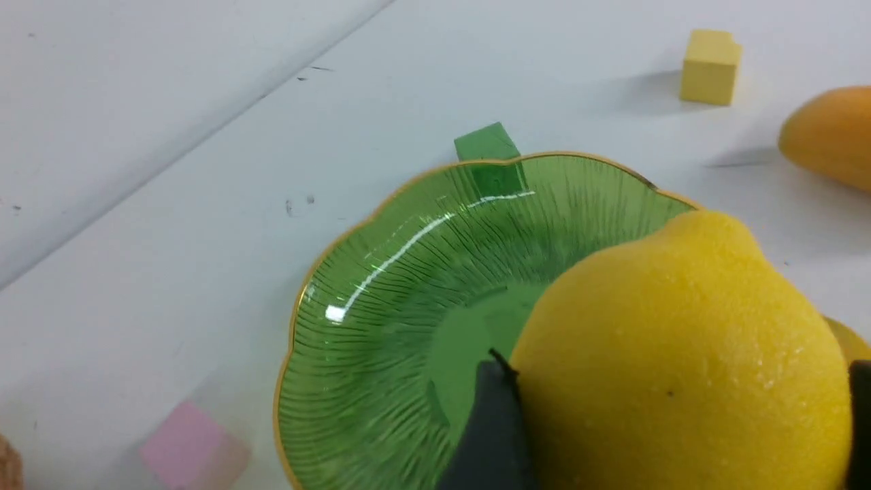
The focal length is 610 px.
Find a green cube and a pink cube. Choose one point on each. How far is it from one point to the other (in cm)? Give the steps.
Green cube: pixel (487, 142), depth ≈ 40.0 cm
Pink cube: pixel (194, 452), depth ≈ 31.3 cm
Offset across the image ≈ 23.3 cm
Depth offset = 40.0 − 31.3 = 8.7 cm
Straight-line distance = √(offset across the image² + depth offset²) = √(23.3² + 8.7²) = 24.9 cm
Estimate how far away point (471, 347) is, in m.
0.35
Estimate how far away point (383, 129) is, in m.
0.49
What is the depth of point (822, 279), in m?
0.34
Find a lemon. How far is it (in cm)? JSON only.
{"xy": [680, 341], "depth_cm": 9.3}
